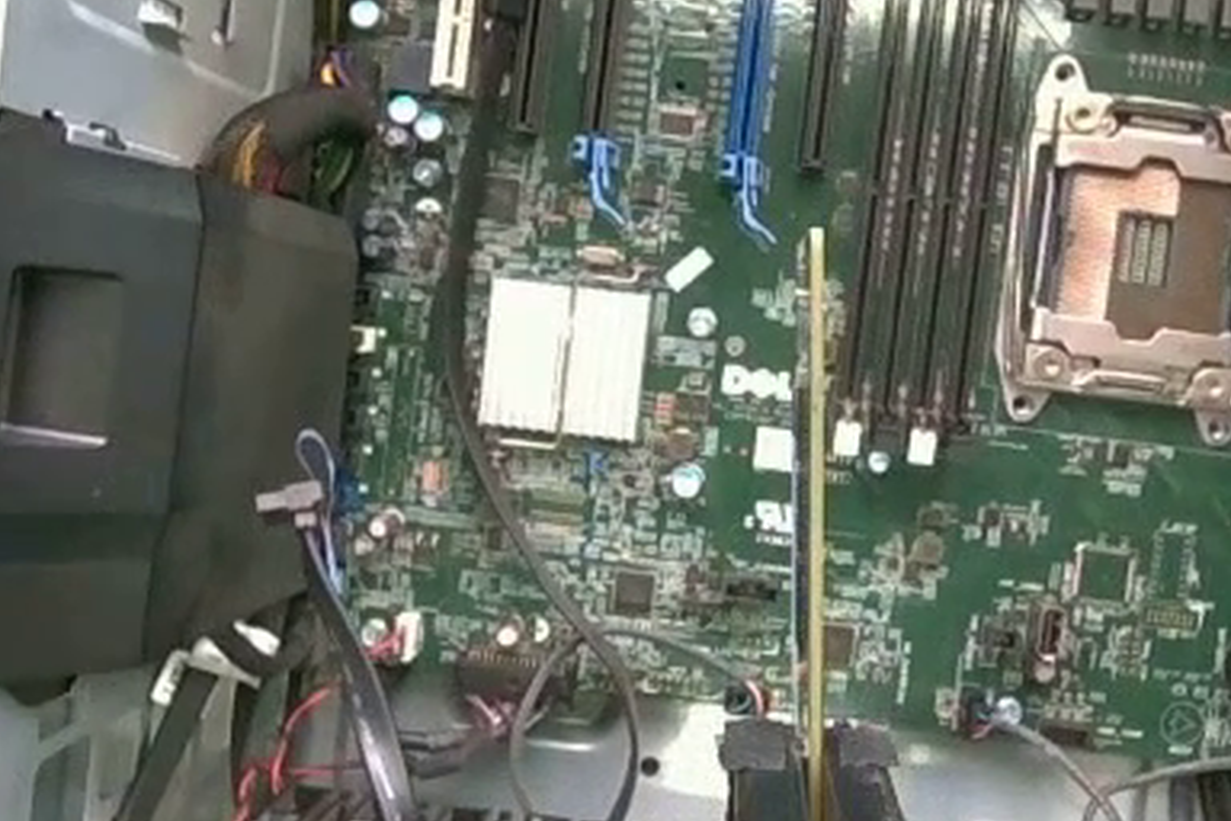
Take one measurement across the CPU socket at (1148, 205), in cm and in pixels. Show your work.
Actual size ≈ 8.5 cm
Endpoints: (1124, 400), (1162, 101)
Size in the image = √((1162 - 1124)² + (400 - 101)²) = 301 px
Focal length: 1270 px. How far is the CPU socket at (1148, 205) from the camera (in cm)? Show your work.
Distance = focal length · actual size / size in the image = 1270 · 8.5 / 301 = 35.9 cm
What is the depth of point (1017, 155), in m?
0.360
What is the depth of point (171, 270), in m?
0.240
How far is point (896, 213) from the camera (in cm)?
35.9
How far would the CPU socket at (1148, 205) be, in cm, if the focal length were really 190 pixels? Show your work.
Distance = focal length · actual size / size in the image = 190 · 8.5 / 301 = 5.4 cm
